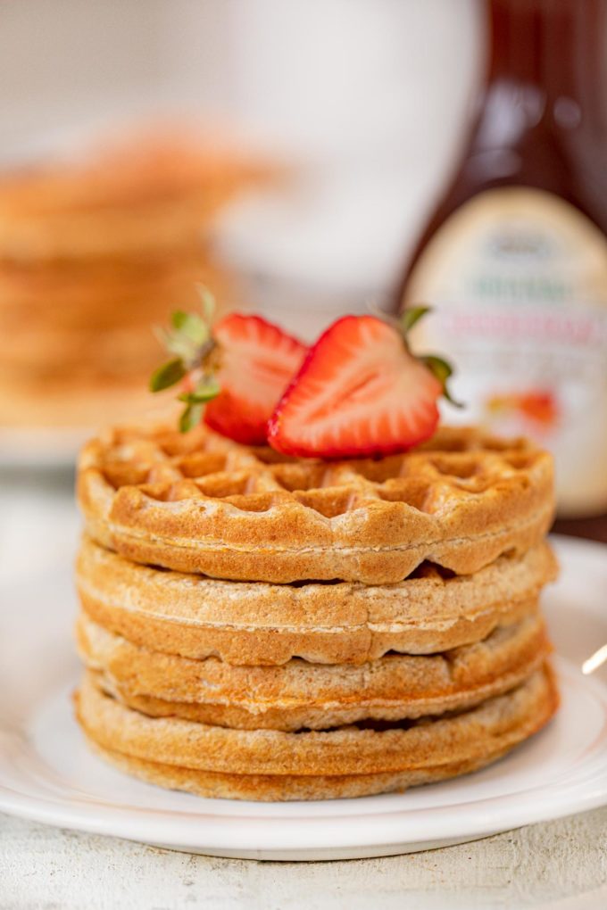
quick q: the stack of waffles seen at <312, 612> under 0.6 meters from the cam?
[A] No
[B] Yes
Answer: [B] Yes
does the top waffle seen at <311, 507> exceed 0.21 meters in distance from the camera
[A] Yes
[B] No
Answer: [A] Yes
need distance the golden brown waffle seen at <313, 752> to the green leaf seen at <441, 375>
[A] 0.095 meters
[B] 0.207 meters
Answer: [A] 0.095 meters
